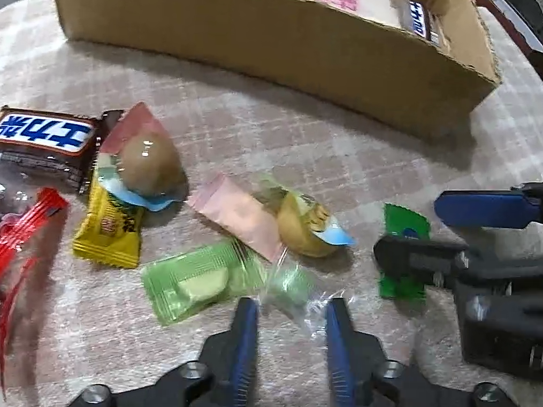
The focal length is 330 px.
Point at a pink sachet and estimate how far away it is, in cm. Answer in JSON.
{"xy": [219, 199], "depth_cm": 13.2}
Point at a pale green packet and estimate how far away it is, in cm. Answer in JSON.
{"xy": [183, 283], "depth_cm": 12.1}
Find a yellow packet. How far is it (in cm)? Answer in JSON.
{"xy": [109, 232], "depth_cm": 11.1}
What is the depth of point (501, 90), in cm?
25.2
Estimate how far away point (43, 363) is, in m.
0.092
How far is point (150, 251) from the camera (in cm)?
12.4
